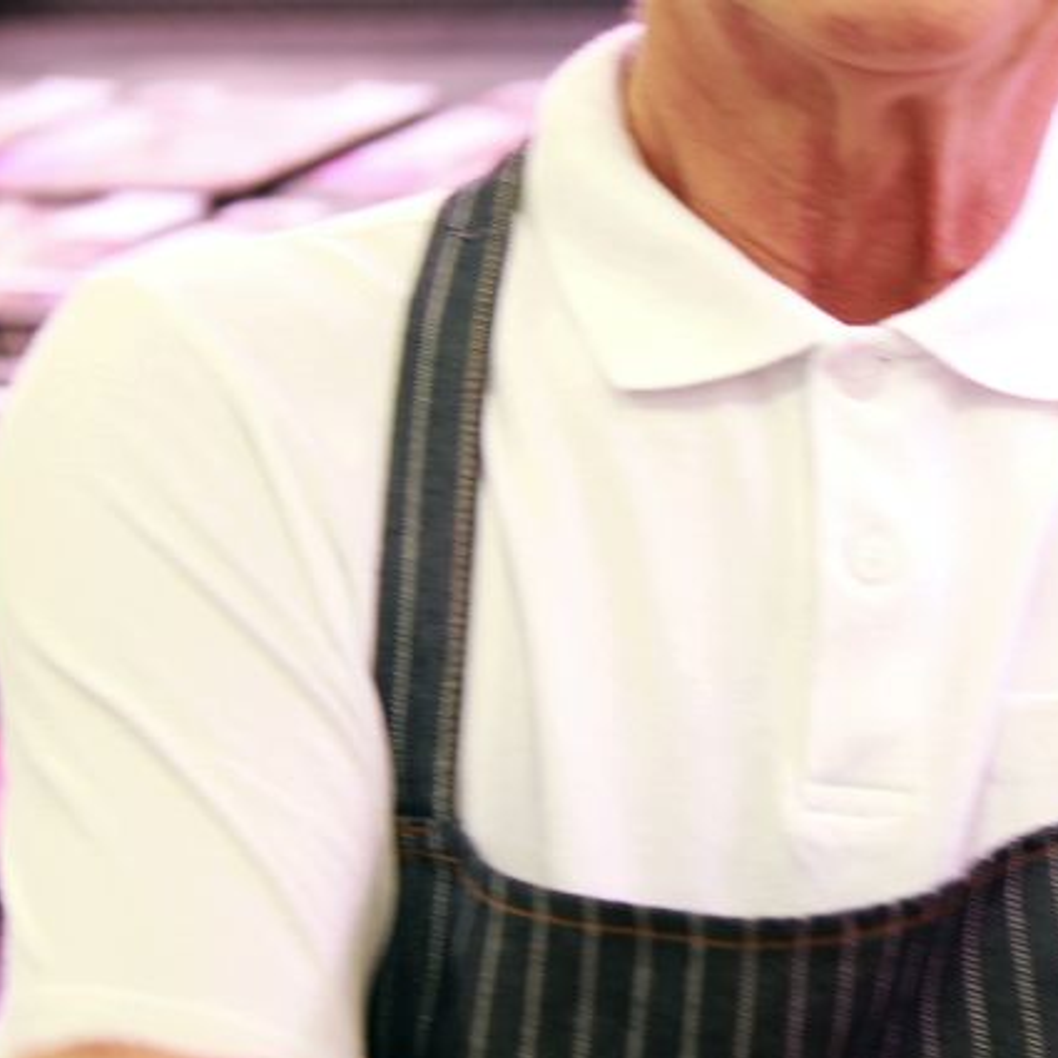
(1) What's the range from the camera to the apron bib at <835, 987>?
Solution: Looks like 1.32 metres.
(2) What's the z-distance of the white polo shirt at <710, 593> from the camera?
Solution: 1.33 metres.
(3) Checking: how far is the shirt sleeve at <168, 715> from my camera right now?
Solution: The depth is 1.28 metres.
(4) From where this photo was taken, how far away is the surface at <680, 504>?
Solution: Estimated at 1.34 metres.
